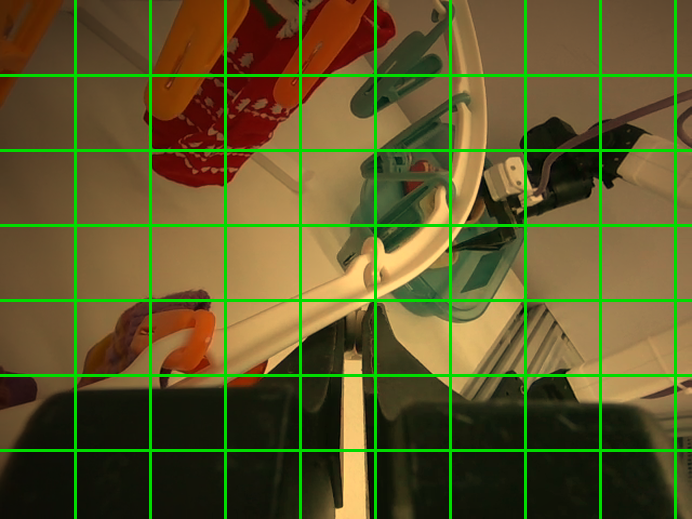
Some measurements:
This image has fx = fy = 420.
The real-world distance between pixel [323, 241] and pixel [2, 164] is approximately 35.1 cm.
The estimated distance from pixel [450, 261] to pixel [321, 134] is 29.7 cm.
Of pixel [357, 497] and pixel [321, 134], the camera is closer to pixel [357, 497].
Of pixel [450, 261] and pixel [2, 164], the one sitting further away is pixel [450, 261].
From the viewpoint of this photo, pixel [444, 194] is 17.4 cm away.
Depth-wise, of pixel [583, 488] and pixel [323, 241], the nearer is pixel [583, 488].
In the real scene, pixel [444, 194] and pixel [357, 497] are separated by 40.4 cm, point to point.
